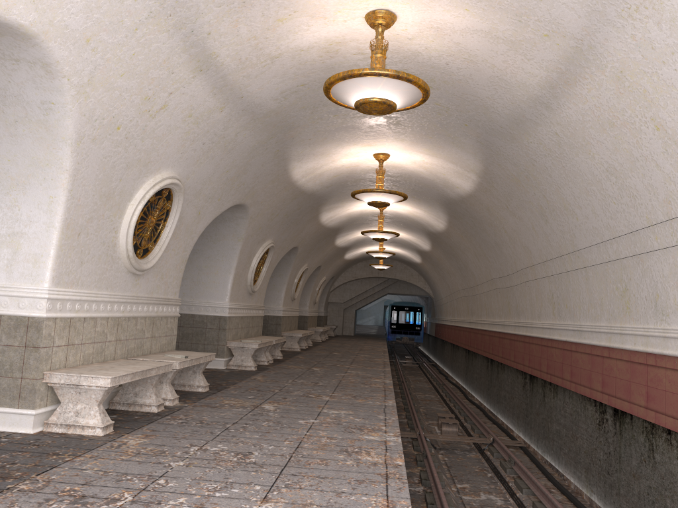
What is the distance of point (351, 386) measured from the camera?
9485 millimetres

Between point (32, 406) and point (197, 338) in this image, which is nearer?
point (32, 406)

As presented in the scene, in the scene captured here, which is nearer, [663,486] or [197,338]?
[663,486]

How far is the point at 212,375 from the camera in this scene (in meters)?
9.80

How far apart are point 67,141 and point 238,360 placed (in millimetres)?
6890

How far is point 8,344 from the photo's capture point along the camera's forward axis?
5.04m

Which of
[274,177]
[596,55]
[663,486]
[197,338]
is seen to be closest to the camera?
[596,55]

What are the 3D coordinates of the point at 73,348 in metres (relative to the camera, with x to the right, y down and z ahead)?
(-2.51, 0.90, 5.55)

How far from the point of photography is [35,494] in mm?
3443

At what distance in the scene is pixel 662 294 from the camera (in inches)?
222

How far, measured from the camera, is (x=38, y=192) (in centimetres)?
504

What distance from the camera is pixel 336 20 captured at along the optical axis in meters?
5.64

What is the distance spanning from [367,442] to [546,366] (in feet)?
16.9

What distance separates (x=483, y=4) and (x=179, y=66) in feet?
8.99

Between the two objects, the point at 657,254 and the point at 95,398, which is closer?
the point at 95,398

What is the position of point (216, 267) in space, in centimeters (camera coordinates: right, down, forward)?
(-230, 26, 1107)

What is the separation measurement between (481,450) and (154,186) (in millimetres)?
7345

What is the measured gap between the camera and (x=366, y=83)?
5.20m

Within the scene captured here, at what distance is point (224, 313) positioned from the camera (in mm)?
11008

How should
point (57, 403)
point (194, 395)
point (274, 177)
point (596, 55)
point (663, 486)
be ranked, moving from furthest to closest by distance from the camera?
point (274, 177) > point (194, 395) > point (663, 486) > point (57, 403) > point (596, 55)

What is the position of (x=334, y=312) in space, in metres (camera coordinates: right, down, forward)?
(-0.26, 3.10, 31.03)

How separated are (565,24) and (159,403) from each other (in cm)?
533

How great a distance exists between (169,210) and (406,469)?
4935 mm
